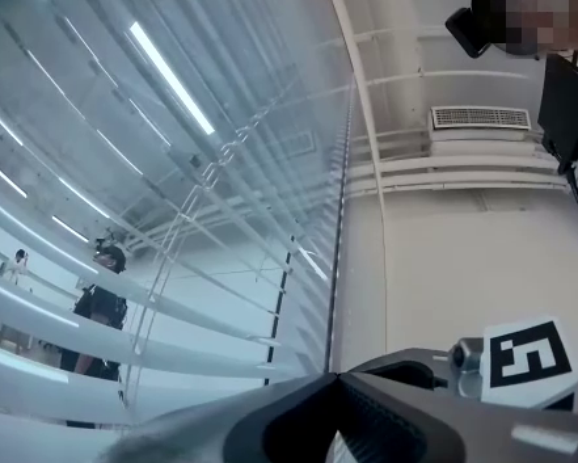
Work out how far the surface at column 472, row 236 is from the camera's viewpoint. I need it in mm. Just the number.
1275
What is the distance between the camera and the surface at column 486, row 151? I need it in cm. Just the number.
115.7
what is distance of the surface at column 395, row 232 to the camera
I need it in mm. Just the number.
1616
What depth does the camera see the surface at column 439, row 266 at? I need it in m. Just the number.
1.262
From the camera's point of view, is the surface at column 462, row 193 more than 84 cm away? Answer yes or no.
Yes
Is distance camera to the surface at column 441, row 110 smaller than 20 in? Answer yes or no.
No
